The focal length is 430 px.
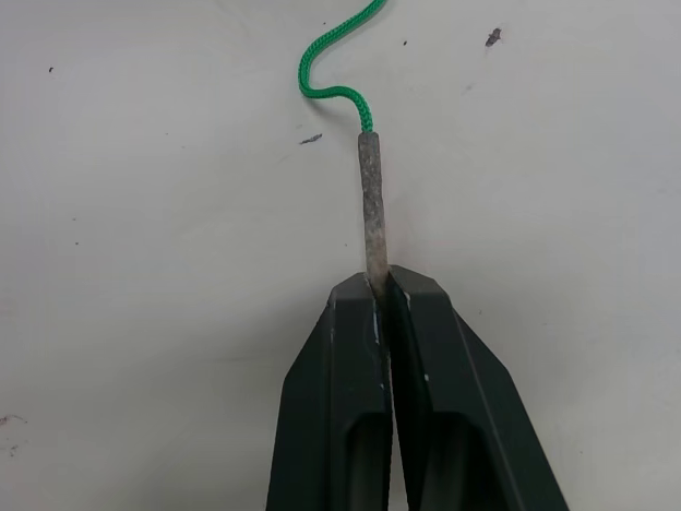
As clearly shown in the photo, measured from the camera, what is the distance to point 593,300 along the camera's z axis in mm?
100

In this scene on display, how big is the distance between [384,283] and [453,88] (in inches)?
2.07

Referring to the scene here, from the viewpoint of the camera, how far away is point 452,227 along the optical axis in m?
0.101

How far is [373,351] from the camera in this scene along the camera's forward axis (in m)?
0.067

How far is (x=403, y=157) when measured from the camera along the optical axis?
0.337 feet

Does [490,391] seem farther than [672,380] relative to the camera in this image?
No

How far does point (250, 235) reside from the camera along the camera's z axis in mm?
103

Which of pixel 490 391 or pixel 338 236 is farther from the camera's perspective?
pixel 338 236

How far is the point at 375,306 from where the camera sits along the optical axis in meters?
0.076

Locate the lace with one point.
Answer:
[370,218]

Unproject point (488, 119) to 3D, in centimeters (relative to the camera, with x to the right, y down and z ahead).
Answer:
(3.7, -3.4, 10.6)

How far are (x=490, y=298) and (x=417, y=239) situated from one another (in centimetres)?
2.2

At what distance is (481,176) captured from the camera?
0.104m

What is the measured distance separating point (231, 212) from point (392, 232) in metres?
0.039

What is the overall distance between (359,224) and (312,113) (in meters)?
0.031

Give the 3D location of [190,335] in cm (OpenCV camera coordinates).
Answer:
(-3.5, 1.9, 9.9)

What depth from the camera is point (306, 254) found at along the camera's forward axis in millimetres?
101
